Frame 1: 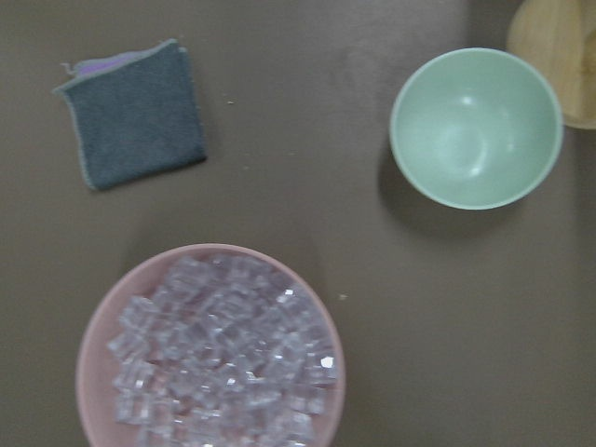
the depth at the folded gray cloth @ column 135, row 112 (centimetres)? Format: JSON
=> {"answer_cm": 43.1}
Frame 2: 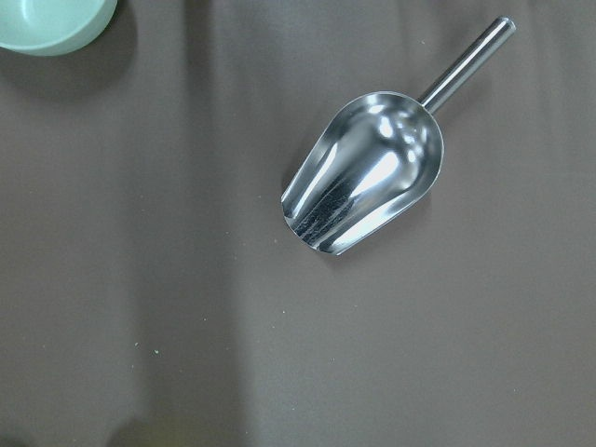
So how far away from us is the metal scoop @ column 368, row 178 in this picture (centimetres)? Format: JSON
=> {"answer_cm": 35.7}
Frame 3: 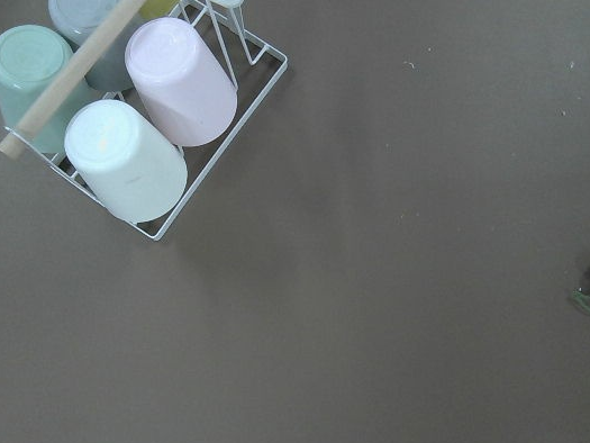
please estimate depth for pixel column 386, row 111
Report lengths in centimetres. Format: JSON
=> {"answer_cm": 53.3}
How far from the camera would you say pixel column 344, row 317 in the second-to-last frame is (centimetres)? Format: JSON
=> {"answer_cm": 38.2}
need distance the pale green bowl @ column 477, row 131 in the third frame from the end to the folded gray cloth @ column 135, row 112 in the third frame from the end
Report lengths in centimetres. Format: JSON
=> {"answer_cm": 33.1}
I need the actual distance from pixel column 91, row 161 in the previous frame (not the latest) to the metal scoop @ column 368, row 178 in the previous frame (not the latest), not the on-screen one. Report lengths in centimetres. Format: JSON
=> {"answer_cm": 24.5}
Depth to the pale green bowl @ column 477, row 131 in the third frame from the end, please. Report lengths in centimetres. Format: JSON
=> {"answer_cm": 39.7}
